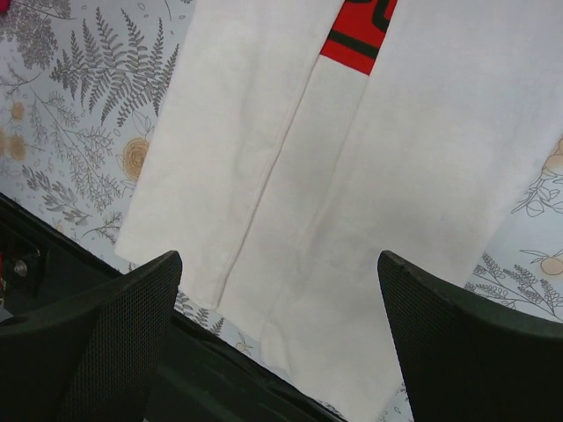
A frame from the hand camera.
The horizontal offset in the image from the tool tip to the white cloth located at (249, 54) is 2.4 cm to the left.
